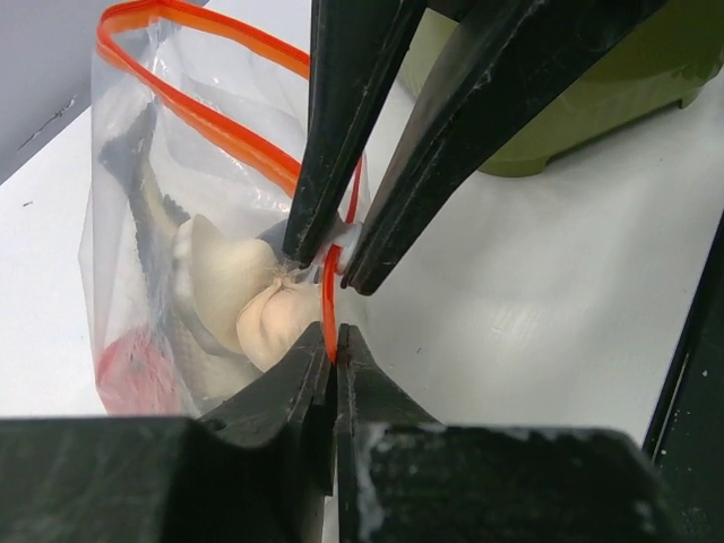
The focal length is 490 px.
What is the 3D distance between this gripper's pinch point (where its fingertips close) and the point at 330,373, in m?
0.039

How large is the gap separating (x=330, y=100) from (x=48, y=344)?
0.436 m

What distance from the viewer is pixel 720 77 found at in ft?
1.409

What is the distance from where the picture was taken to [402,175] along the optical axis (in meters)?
0.107

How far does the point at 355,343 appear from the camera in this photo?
0.124 m

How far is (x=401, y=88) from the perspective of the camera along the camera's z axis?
51.6 centimetres

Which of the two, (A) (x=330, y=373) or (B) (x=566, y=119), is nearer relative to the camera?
(A) (x=330, y=373)

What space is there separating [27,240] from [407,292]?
41.7cm

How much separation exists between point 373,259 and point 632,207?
0.329 meters

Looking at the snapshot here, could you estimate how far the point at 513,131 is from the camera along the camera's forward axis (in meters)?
0.097

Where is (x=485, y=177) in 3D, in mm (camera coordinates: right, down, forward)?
(106, -81, 423)

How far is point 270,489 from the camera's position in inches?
2.01

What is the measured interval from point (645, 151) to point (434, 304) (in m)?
0.219

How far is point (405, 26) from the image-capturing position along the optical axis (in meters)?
0.089

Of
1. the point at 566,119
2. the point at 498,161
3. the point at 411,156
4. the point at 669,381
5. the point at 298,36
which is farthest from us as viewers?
the point at 298,36

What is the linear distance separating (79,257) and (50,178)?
16.3cm

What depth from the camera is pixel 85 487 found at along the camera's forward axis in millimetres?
31

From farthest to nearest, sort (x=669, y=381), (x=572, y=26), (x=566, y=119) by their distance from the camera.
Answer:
(x=566, y=119), (x=669, y=381), (x=572, y=26)

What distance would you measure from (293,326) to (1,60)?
0.646 meters

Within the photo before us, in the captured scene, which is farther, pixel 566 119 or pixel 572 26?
pixel 566 119

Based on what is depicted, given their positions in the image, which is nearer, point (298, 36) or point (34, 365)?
point (34, 365)

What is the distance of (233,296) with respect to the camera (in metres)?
0.180

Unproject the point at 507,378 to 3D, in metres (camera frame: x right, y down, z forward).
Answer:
(0.096, 0.070, 0.323)

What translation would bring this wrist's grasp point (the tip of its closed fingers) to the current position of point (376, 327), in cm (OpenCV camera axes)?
(1.8, 2.3, 21.6)

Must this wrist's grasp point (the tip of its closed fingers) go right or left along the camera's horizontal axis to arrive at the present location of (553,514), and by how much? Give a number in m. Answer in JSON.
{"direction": "right", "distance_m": 0.019}

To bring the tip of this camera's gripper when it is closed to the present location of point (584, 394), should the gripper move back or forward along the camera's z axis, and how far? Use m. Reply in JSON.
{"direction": "forward", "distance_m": 0.158}

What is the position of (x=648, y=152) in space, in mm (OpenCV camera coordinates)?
(234, -97, 402)
